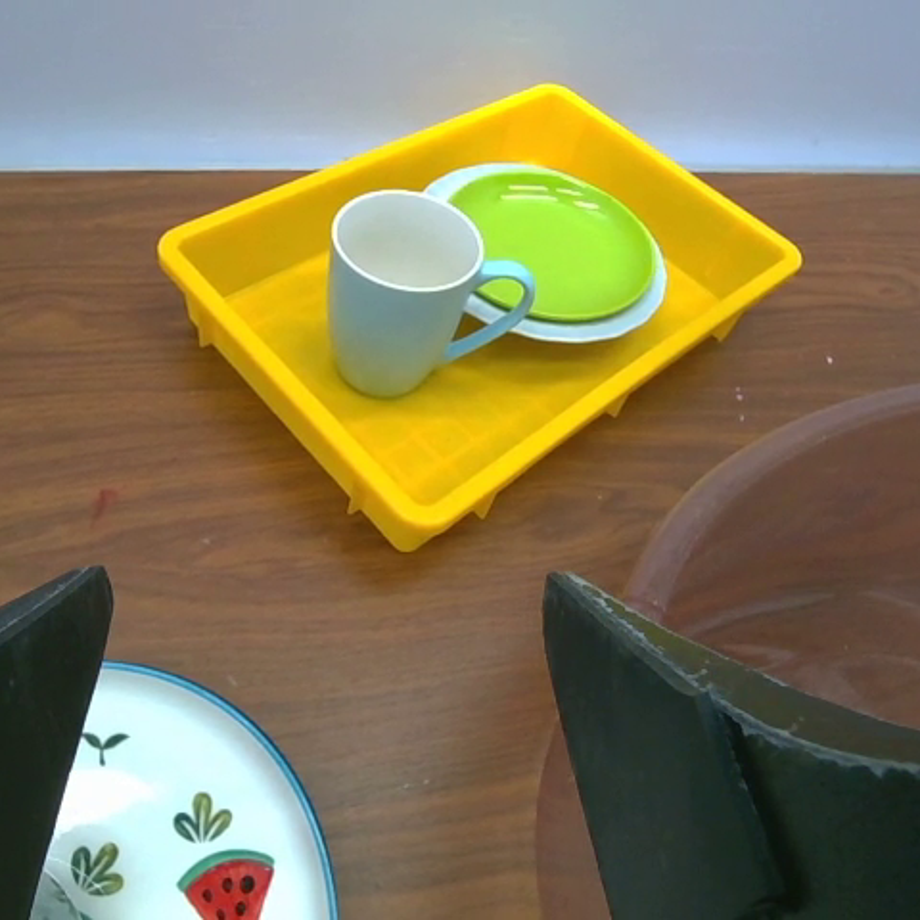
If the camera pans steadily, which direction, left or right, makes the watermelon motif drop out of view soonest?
right
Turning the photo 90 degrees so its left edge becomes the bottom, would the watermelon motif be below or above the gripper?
below
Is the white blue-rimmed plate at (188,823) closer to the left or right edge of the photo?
left
